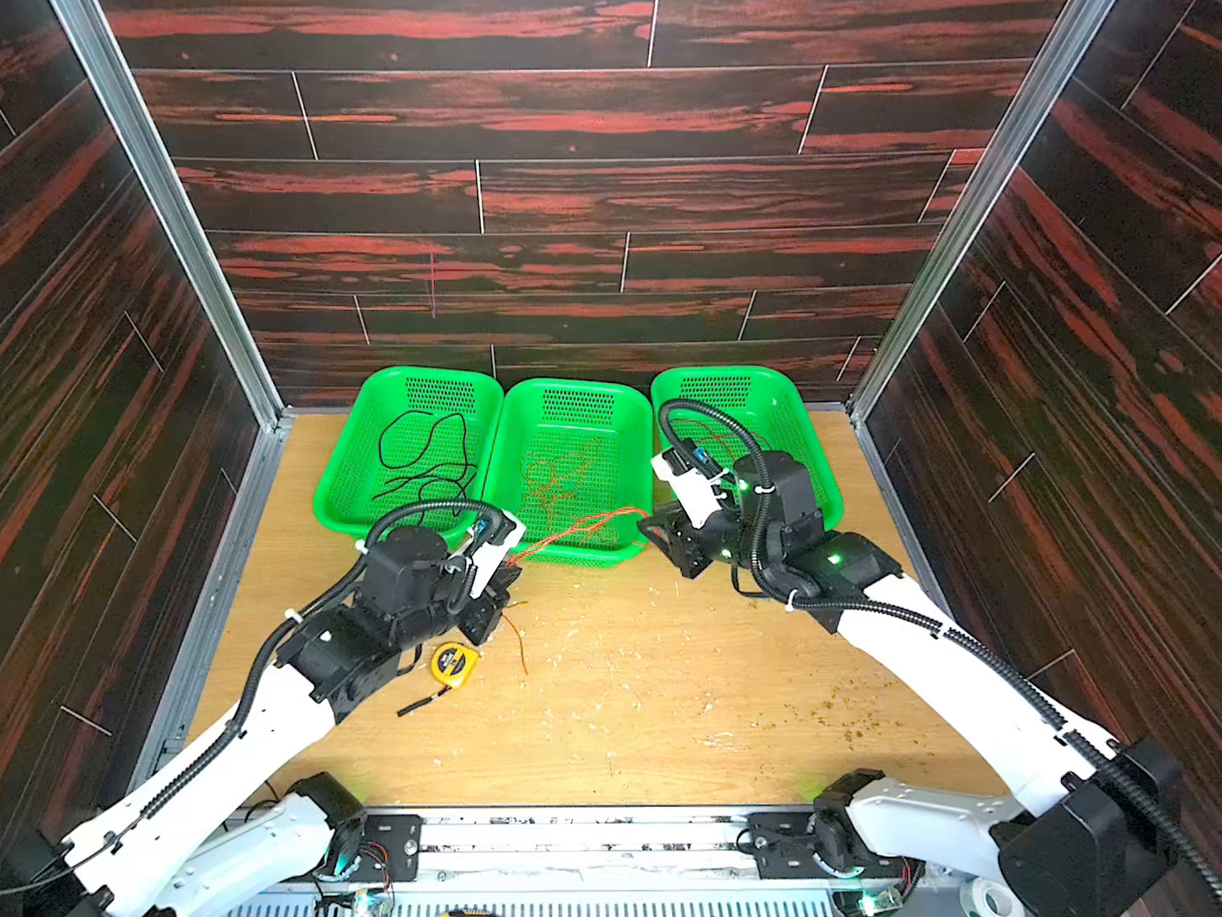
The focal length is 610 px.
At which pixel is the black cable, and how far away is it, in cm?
(425, 474), 112.0 cm
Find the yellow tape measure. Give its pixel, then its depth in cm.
(453, 664), 88.5 cm
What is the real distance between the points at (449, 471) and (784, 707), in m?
0.66
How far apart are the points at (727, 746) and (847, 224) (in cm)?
78.7
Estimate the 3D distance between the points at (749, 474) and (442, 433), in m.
0.71
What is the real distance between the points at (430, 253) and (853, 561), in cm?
74.9
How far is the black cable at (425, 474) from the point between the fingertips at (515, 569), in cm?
43.1
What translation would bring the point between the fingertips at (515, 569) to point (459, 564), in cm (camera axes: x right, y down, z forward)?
-5.8, -1.8, -8.0
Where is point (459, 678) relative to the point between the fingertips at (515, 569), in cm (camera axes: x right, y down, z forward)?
-8.5, 17.7, 13.5
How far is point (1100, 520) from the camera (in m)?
0.72
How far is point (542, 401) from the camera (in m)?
1.16
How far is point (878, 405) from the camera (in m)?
1.21
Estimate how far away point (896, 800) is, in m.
0.60
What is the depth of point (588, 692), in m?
0.88
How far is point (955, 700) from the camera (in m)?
0.47
